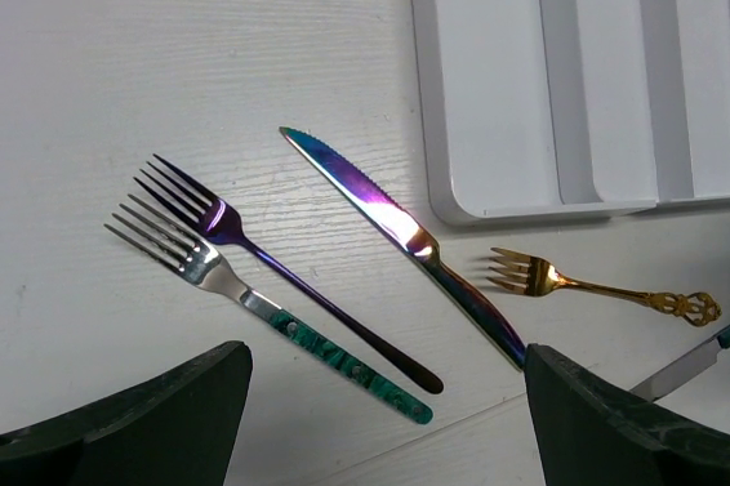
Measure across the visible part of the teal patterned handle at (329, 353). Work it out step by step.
Real size ~ 11.6 cm
Endpoints: (273, 315), (430, 421)
Size in the image = sqrt((430 - 273)**2 + (421 - 315)**2) = 189 px
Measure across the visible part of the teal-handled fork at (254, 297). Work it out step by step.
Real size ~ 20.8 cm
Endpoints: (130, 219), (431, 410)
Size in the image = sqrt((431 - 130)**2 + (410 - 219)**2) = 356 px
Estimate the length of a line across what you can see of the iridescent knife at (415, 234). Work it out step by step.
Real size ~ 2.0 cm
Endpoints: (401, 249), (423, 227)
Size in the image = sqrt((423 - 401)**2 + (249 - 227)**2) = 31 px
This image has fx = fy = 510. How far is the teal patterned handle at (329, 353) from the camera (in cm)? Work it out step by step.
Distance from the camera = focal length * real size / size in the image = 510 * 11.6 / 189 = 31.3 cm
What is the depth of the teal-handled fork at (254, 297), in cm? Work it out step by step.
Distance from the camera = focal length * real size / size in the image = 510 * 20.8 / 356 = 29.8 cm
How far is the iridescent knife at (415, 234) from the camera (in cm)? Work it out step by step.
Distance from the camera = focal length * real size / size in the image = 510 * 2.0 / 31 = 32.9 cm
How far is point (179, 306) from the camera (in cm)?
28.6
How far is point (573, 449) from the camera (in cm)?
10.8
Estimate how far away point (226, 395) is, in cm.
13.3
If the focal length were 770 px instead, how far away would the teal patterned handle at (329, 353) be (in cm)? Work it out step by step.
Distance from the camera = focal length * real size / size in the image = 770 * 11.6 / 189 = 47.3 cm
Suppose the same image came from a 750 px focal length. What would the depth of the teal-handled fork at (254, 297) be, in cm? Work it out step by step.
Distance from the camera = focal length * real size / size in the image = 750 * 20.8 / 356 = 43.8 cm
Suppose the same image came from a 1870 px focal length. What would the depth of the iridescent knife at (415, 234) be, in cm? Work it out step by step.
Distance from the camera = focal length * real size / size in the image = 1870 * 2.0 / 31 = 120.6 cm
